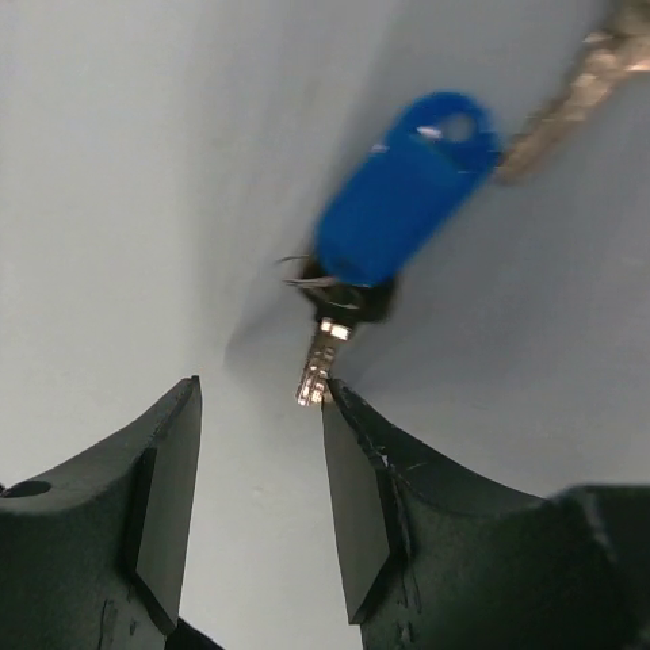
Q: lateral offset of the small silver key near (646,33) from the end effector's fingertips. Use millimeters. Measured left/right from the fingertips, the small silver key near (646,33) sits 69mm to the right.
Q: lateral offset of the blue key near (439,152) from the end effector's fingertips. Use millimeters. Measured left/right from the fingertips, the blue key near (439,152) sits 38mm to the right.
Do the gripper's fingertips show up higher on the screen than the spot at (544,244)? No.
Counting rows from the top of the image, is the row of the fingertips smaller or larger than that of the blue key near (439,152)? The row number is larger for the fingertips.
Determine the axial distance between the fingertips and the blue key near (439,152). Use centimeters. Only counting the approach direction, the blue key near (439,152) is forward of the fingertip plane by 1.9cm.
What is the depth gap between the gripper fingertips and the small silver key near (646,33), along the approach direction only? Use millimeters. Moving straight along its axis, the tool tip reaches the level of the small silver key near (646,33) after 18mm.
